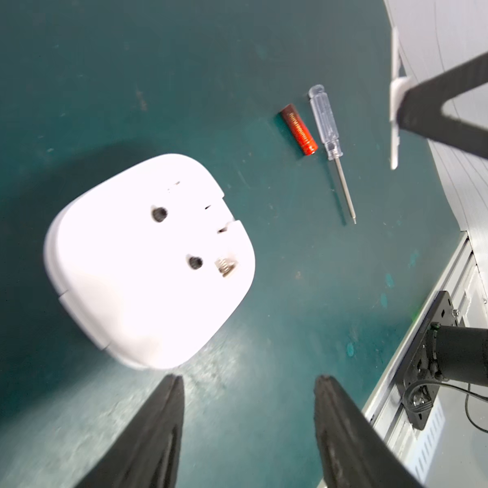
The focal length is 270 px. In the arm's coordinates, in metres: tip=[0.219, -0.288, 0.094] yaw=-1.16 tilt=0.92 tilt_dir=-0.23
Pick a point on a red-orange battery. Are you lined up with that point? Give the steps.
Red-orange battery: pixel (290, 114)
Going straight down, the gripper lands at: (163, 356)
Offset right in the image ≈ 0.103 m
Offset up in the image ≈ 0.190 m
Image right, in the arm's axes = (cos(yaw), sin(yaw)) = (cos(-1.16), sin(-1.16)) = (0.399, -0.917)
Image up, in the arm's axes = (-sin(yaw), cos(yaw)) = (0.917, 0.399)
Move = offset right * image right + offset up * image up = 0.103 * (0.399, -0.917) + 0.190 * (0.917, 0.399) = (0.215, -0.019) m
New position = tip + move = (0.219, -0.288) + (0.215, -0.019) = (0.434, -0.307) m
Length of the move = sqrt(0.215^2 + (-0.019)^2) = 0.216 m
Lined up (within 0.02 m)? 0.216 >= 0.02, so no
